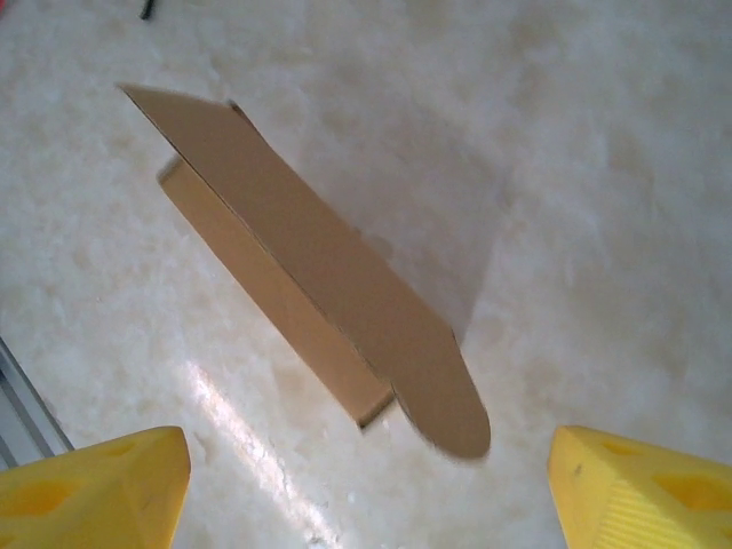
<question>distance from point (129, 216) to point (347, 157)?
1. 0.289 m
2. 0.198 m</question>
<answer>2.</answer>
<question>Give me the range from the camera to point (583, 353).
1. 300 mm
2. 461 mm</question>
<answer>1.</answer>
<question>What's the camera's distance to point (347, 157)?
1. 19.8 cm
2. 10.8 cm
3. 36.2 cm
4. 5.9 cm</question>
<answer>3.</answer>
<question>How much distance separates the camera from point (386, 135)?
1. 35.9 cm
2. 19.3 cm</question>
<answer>1.</answer>
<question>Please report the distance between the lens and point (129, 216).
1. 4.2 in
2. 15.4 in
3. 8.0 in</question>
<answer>2.</answer>
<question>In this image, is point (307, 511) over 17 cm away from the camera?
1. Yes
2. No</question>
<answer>1.</answer>
